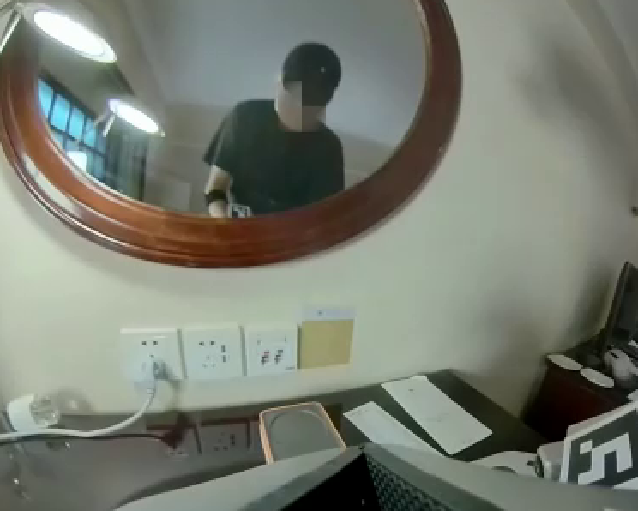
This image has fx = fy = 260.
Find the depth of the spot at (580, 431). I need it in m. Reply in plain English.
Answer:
Roughly 0.091 m.
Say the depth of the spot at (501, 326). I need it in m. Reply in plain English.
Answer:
0.624 m.
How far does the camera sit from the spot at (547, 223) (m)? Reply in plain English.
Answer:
The spot at (547, 223) sits about 0.648 m away.
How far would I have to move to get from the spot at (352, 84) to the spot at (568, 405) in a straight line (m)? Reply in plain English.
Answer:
Looks like 1.270 m.
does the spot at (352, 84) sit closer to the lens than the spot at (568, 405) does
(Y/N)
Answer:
Y
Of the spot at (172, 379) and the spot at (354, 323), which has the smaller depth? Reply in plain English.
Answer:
It looks like the spot at (172, 379) is nearer.
